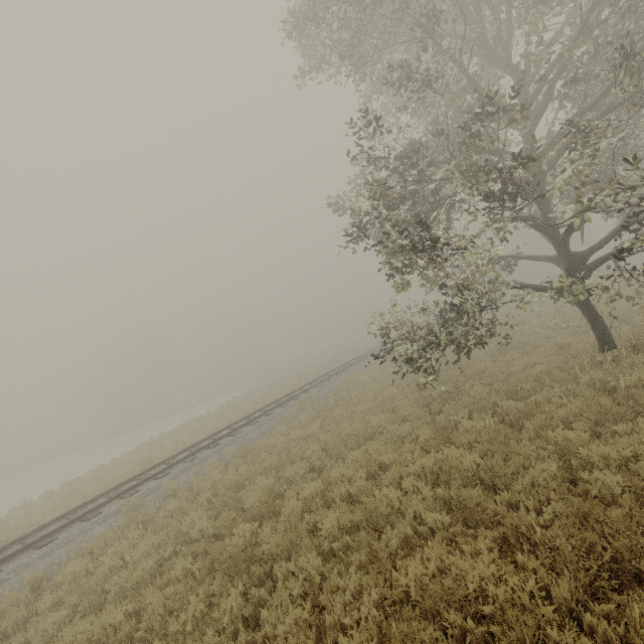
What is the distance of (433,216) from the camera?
352 inches

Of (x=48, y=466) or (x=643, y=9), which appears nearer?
(x=643, y=9)

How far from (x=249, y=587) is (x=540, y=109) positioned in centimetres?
1369

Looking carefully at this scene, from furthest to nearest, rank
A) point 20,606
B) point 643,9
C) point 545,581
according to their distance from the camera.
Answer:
point 643,9 > point 20,606 > point 545,581

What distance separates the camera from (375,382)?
17344mm

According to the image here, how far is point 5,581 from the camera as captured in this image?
8305 mm

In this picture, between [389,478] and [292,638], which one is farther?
[389,478]

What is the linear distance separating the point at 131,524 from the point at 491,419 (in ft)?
34.5

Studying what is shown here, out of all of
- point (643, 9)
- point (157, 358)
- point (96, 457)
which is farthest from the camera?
point (157, 358)

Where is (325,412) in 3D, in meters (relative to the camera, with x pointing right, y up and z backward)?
(0.17, -4.23, -15.13)

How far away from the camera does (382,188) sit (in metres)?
7.50

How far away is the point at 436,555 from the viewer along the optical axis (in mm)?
4648

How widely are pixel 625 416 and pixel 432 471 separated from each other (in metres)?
4.04

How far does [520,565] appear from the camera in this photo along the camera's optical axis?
4.05 meters

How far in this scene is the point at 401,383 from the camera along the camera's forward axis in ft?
50.5

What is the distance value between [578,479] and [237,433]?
13382mm

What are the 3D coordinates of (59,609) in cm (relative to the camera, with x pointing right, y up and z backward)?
(-529, -580, -650)

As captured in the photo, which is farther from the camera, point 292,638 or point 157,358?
point 157,358

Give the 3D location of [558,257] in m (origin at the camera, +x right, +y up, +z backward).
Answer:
(7.27, 1.99, -9.88)

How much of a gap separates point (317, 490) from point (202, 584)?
9.46 feet

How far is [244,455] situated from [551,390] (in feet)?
34.4

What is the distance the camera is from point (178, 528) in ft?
26.0
